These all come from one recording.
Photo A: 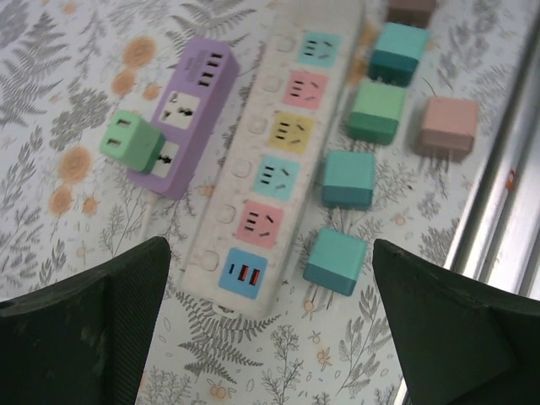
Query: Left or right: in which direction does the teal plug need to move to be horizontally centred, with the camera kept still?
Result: right
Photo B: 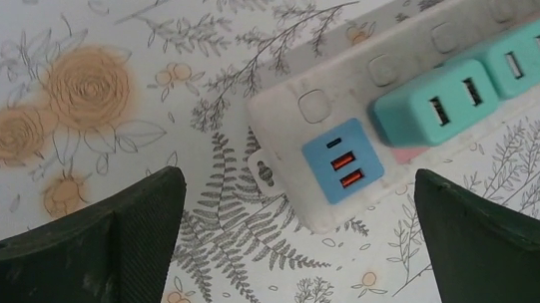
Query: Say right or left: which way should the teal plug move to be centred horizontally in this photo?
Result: left
